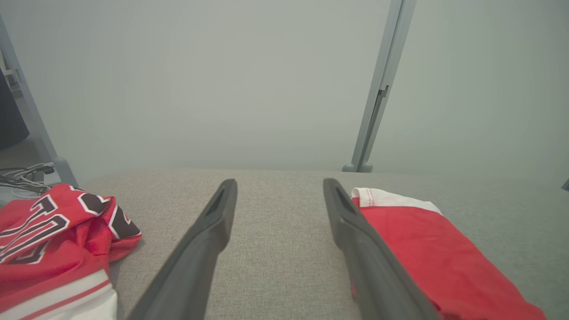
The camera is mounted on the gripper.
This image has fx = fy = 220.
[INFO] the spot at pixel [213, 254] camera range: 0.07 m
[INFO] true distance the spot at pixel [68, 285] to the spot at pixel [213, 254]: 0.16 m
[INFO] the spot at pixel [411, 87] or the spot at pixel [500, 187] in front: the spot at pixel [500, 187]
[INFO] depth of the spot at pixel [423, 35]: 0.58 m
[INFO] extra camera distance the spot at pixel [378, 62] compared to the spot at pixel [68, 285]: 0.46 m
